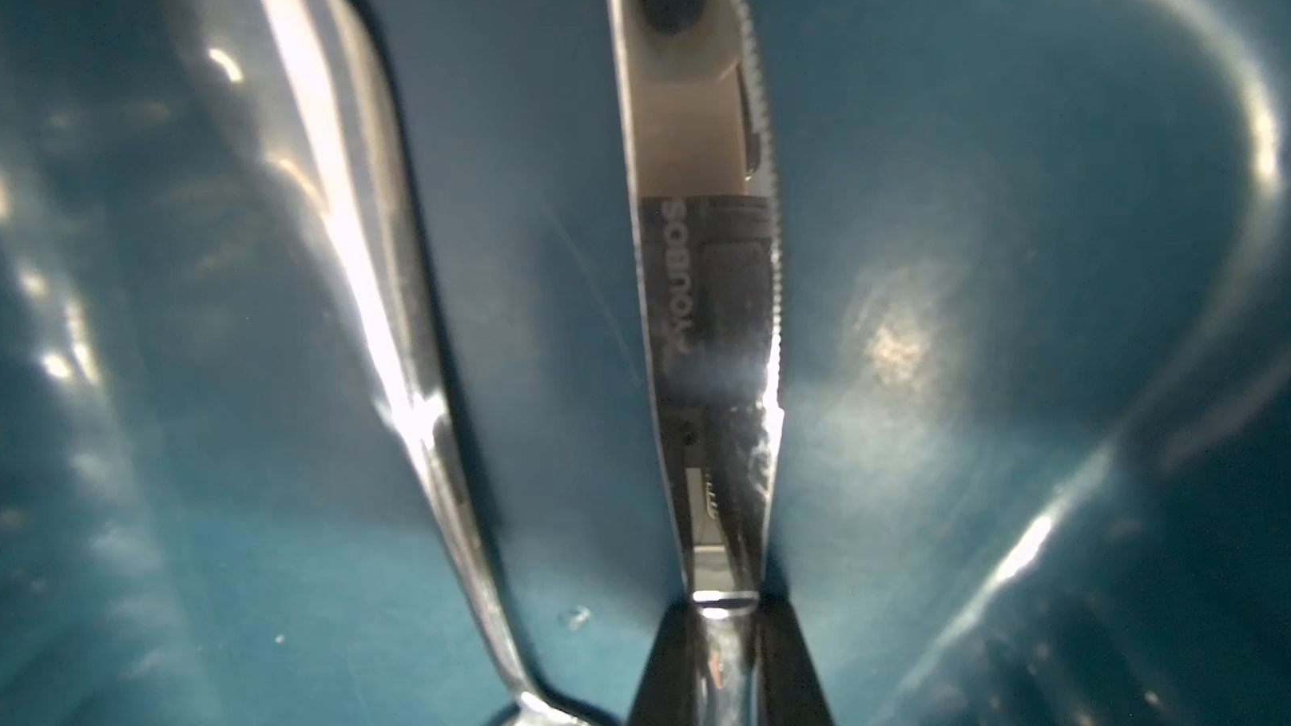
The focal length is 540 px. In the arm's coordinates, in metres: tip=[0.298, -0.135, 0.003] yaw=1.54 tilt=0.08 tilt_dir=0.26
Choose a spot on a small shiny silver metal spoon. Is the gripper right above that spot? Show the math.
Small shiny silver metal spoon: at (272, 41)
Going straight down, the gripper lands at: (710, 639)
Error right in the picture ≈ -0.038 m
Error up in the picture ≈ 0.089 m
Picture right, in the arm's axes = (cos(yaw), sin(yaw)) = (cos(1.54), sin(1.54)) = (0.031, 1.000)
Picture up, in the arm's axes = (-sin(yaw), cos(yaw)) = (-1.000, 0.031)
Move = error right × picture right + error up × picture up = -0.038 × (0.031, 1.000) + 0.089 × (-1.000, 0.031) = (-0.090, -0.035) m
Target = tip + move = (0.298, -0.135) + (-0.090, -0.035) = (0.208, -0.170) m
Distance to move = √((-0.090)² + (-0.035)²) = 0.097 m
Lined up (within 0.02 m)? 0.097 ≥ 0.02, so no
